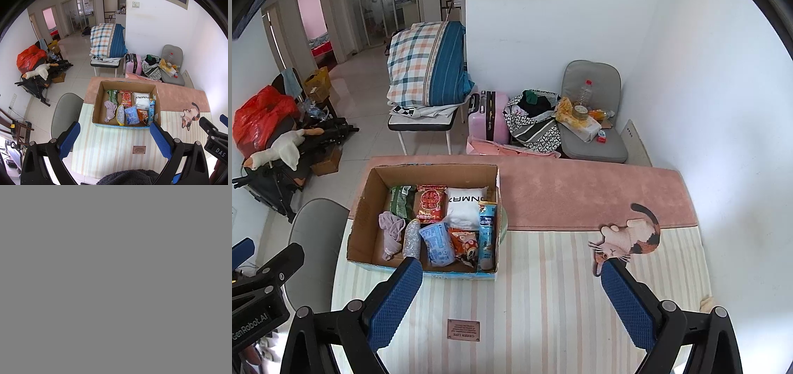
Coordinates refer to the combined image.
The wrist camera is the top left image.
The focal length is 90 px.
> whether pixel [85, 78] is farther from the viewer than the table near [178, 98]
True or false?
True.
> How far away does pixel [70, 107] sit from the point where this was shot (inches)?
About 19.5 in.
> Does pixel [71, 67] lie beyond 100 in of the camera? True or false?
False.
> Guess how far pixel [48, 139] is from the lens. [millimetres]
About 1039 mm.
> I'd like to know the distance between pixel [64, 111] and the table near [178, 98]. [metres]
About 0.796 m.
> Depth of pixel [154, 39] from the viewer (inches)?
About 36.4 in.
